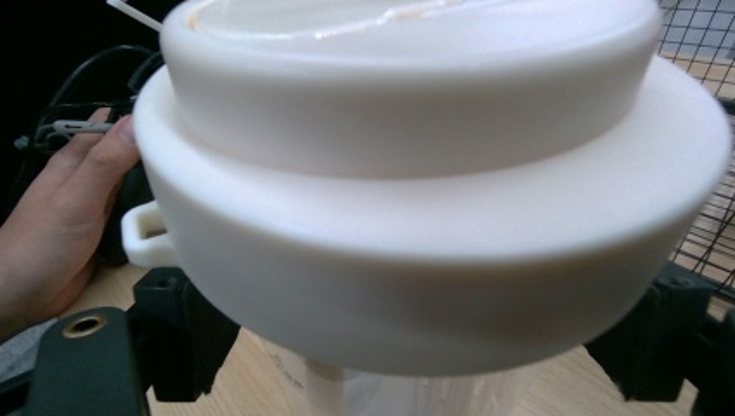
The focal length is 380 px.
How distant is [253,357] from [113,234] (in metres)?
0.135

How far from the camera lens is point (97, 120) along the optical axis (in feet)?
0.788

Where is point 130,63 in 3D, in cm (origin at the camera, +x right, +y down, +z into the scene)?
(-15.6, -9.6, 24.7)

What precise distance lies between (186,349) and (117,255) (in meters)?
0.243

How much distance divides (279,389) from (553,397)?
0.440ft

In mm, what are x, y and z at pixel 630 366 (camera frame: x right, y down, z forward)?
(50, 30, 72)

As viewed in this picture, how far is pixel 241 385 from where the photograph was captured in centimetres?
19.9

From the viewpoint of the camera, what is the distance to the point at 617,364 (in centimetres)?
7.4

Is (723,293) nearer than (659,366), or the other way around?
(659,366)

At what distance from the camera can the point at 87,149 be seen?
233mm

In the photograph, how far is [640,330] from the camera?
2.70 inches

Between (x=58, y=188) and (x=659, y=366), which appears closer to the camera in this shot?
(x=659, y=366)

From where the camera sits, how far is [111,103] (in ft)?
0.783

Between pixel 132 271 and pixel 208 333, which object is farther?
pixel 132 271

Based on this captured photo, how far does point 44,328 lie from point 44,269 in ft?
0.150

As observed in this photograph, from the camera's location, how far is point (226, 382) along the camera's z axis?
201 millimetres

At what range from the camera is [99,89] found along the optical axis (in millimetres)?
254
